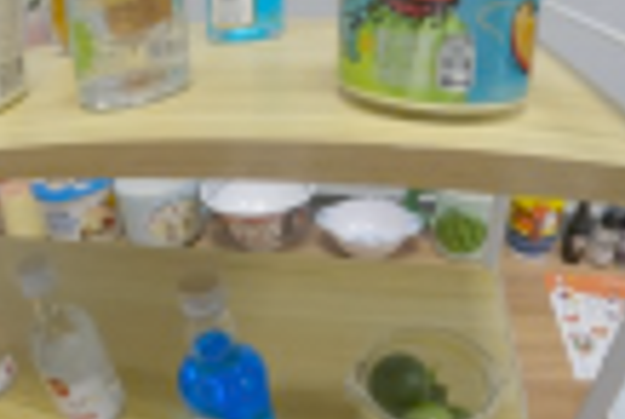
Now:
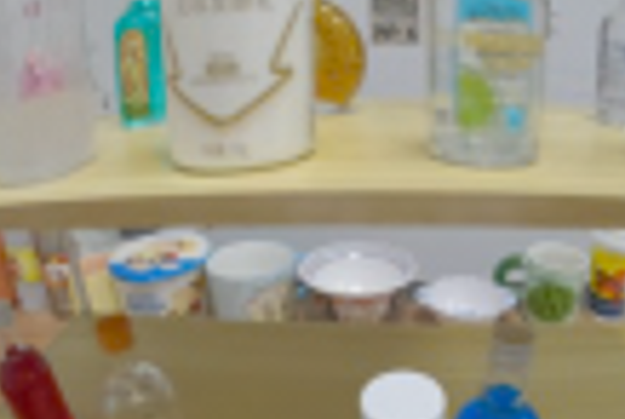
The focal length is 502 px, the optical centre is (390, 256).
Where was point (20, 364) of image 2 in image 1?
out of view
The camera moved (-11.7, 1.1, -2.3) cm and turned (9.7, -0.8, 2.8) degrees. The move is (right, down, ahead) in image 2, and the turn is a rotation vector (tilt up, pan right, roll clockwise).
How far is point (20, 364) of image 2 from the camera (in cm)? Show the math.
Match in image 1: out of view, so can't triangulate
Depth by eye ≈ 21.6 cm
